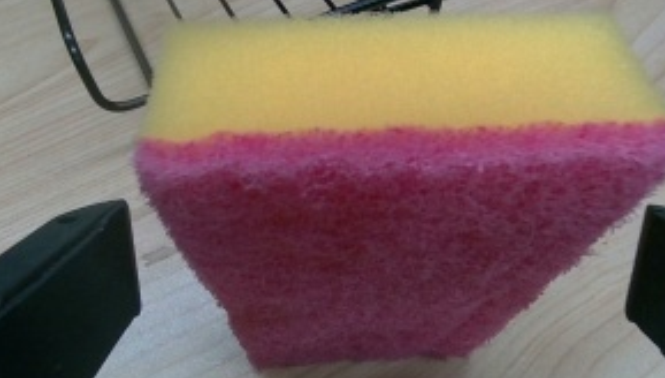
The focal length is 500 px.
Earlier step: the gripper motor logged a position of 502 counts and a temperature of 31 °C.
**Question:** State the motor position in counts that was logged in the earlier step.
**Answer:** The logged motor position was 502 counts.

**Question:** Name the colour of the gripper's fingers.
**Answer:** Black

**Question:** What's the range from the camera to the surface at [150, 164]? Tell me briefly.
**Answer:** The distance from the camera to the surface at [150, 164] is 5.9 centimetres.

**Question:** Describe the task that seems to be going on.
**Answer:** The gripper seems to be picking up or placing a sponge near a black wire rack.

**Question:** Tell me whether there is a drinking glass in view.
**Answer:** No, there is no drinking glass in view.

